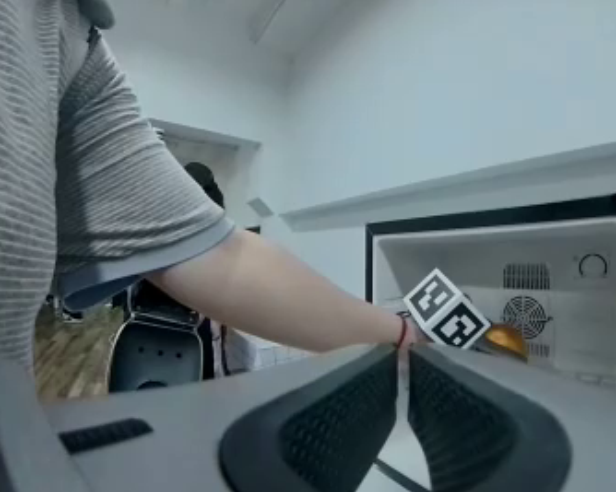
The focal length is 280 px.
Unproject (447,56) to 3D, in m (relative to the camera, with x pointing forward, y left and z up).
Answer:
(1.006, -0.604, 0.891)

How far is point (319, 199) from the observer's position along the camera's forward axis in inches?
77.68

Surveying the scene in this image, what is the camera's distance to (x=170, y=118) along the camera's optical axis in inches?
87.58

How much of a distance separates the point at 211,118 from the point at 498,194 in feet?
7.746

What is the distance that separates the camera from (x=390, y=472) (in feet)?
1.504

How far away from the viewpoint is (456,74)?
38.20 inches

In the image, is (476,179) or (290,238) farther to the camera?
(290,238)

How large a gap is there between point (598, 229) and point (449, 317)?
0.191 metres

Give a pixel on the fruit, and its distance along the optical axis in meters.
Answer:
(504, 341), 0.330 meters

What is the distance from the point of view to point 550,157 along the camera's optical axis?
0.657m

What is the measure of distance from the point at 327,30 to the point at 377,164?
1518 mm

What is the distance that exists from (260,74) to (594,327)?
2.987 meters

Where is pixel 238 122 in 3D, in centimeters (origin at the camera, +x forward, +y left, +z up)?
(247.6, 67.2, 110.2)

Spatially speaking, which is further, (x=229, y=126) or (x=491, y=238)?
(x=229, y=126)

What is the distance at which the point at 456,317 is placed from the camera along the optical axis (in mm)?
291

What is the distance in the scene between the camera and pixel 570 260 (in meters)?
0.324

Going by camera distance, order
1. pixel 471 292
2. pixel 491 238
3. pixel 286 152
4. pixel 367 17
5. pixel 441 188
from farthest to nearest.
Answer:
pixel 286 152, pixel 367 17, pixel 441 188, pixel 471 292, pixel 491 238

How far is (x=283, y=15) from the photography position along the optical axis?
203.3 cm
